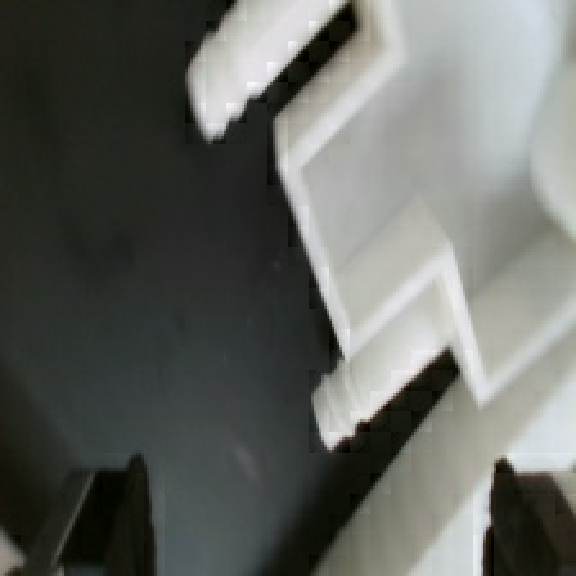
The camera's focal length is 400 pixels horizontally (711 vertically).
Report the depth value at the spot at pixel (441, 469). Answer in a sentence. Answer: I'd estimate 14.7 centimetres.
How far back from the lens is the spot at pixel (207, 464)? Answer in a sentence. Answer: Its depth is about 15.9 centimetres.
Need depth of the spot at pixel (50, 268) from the camera. Tell me briefly. Answer: 13.6 centimetres.
Guess how far the spot at pixel (42, 230) is from the lens. Answer in a sentence. Answer: I'd say 13.3 centimetres.
I'd like the distance from the camera to the spot at pixel (410, 68). Answer in a sentence. Answer: I'd estimate 12.7 centimetres.
